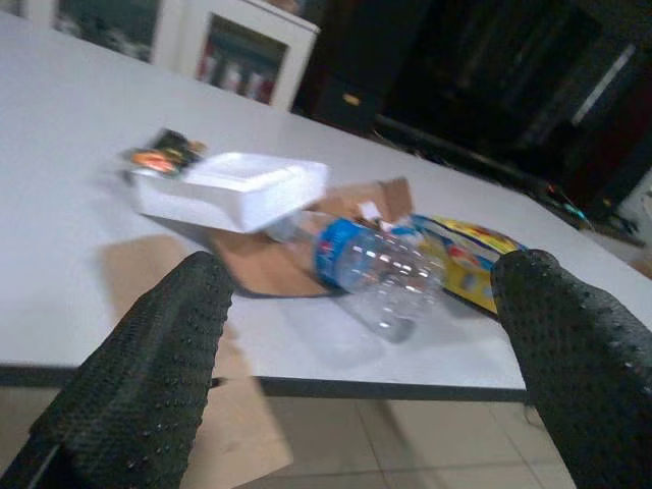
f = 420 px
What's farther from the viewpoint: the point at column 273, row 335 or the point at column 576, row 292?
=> the point at column 273, row 335
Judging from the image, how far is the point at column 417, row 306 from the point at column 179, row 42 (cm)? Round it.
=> roughly 108cm
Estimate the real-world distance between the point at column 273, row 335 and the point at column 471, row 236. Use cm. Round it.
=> roughly 20cm
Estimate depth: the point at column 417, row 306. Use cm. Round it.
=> roughly 30cm
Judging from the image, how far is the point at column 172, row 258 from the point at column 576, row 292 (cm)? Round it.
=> roughly 23cm
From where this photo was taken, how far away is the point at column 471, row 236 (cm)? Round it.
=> roughly 36cm
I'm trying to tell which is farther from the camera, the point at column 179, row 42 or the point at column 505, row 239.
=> the point at column 179, row 42
